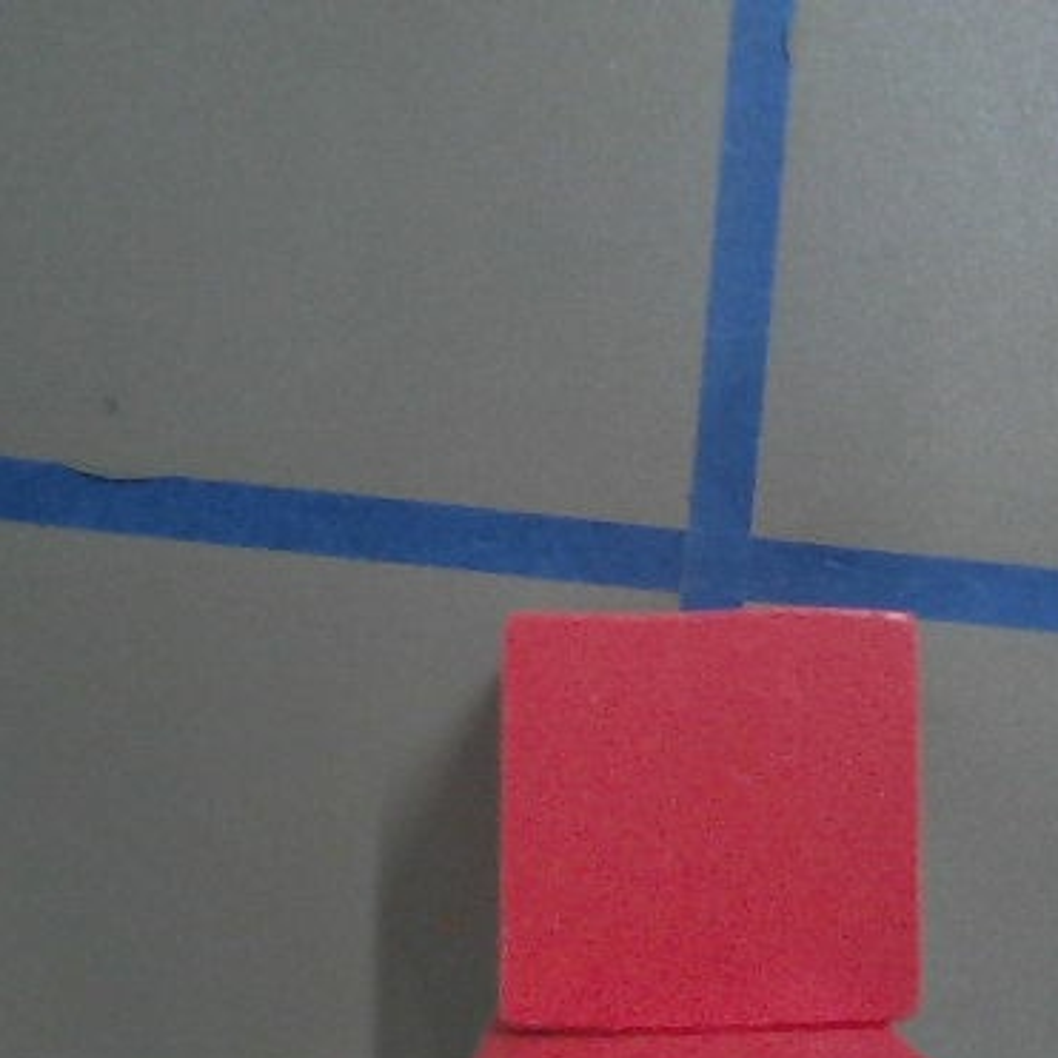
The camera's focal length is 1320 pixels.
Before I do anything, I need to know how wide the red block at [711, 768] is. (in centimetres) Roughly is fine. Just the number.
5

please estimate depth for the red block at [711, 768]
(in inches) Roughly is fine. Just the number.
6

